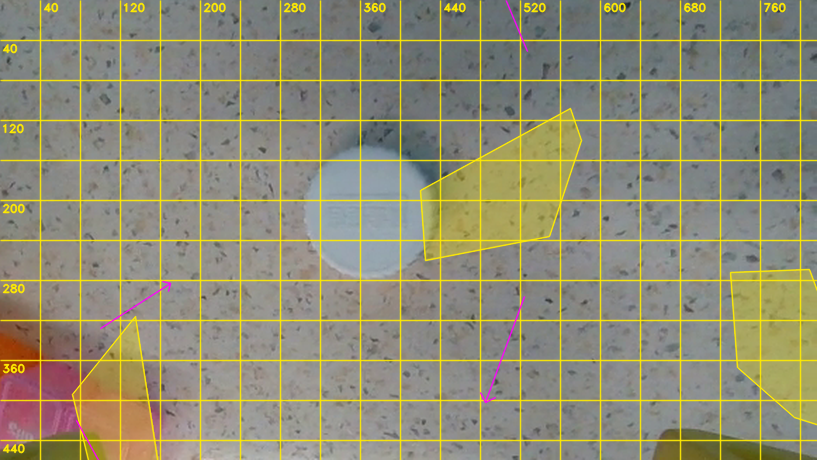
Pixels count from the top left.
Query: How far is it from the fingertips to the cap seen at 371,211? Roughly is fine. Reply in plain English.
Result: The straight-line distance between the gripper tips and the cap seen at 371,211 is 4 inches.
